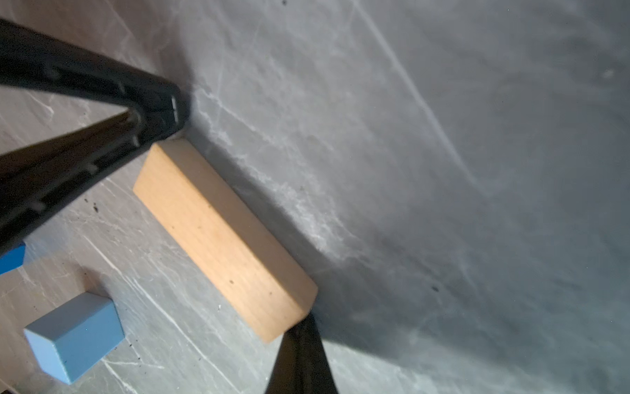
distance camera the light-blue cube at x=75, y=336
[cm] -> 12.5 cm
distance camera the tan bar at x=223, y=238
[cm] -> 7.9 cm
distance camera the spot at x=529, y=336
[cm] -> 7.3 cm
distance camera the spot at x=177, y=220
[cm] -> 8.4 cm
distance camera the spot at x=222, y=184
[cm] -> 8.7 cm
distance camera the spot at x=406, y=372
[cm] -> 9.0 cm
